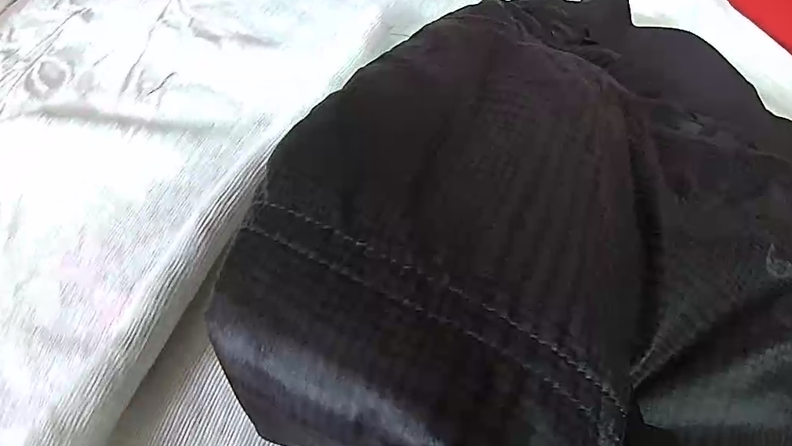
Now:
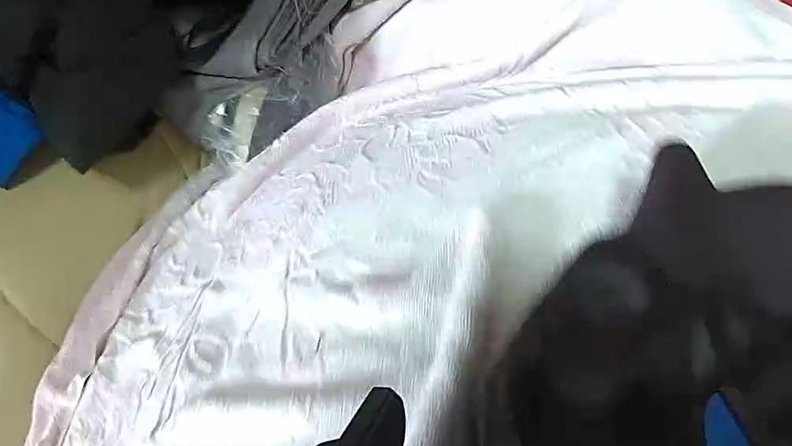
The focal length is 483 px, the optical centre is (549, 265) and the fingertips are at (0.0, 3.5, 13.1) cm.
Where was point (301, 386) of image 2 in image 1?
[129, 118]
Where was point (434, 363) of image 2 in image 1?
[271, 125]
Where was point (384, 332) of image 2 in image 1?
[233, 87]
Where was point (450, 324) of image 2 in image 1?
[302, 96]
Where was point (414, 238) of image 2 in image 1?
[299, 18]
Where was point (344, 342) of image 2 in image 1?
[189, 87]
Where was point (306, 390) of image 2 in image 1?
[134, 121]
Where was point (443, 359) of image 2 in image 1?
[280, 124]
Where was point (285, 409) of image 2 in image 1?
[106, 132]
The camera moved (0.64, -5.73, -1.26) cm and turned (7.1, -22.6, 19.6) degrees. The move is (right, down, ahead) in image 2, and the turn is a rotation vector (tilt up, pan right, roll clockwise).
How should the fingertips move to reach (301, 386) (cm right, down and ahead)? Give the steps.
Match in image 1: (129, 118)
Lens distortion: too large to triangulate
Depth by eye ≈ 24.8 cm
Right of the camera ≈ -14.5 cm
Down from the camera ≈ 7.1 cm
Offset = (right, down, depth) - fingertips = (-14.5, 7.1, 24.8) - (0.0, 3.5, 13.1) = (-14.5, 3.6, 11.7) cm
Would closing now pinch that exact spot? no
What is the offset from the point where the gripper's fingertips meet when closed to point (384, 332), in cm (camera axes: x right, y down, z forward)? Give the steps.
Match in image 1: (233, 87)
Lens distortion: too large to triangulate
Depth by eye ≈ 26.3 cm
Right of the camera ≈ -9.5 cm
Down from the camera ≈ 3.8 cm
Offset = (right, down, depth) - fingertips = (-9.5, 3.8, 26.3) - (0.0, 3.5, 13.1) = (-9.5, 0.3, 13.2) cm
Would closing now pinch that exact spot? no
